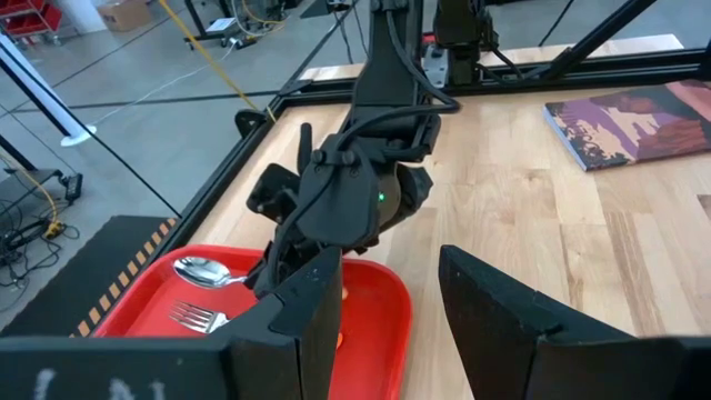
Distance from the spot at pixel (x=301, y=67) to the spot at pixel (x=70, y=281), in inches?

~101.3in

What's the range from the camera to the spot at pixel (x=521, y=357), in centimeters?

~6.2cm

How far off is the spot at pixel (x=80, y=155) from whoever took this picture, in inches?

~127.8in

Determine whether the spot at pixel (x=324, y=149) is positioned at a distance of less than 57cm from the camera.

Yes

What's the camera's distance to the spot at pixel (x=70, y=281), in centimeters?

~202.8cm

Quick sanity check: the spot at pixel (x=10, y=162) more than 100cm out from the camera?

Yes

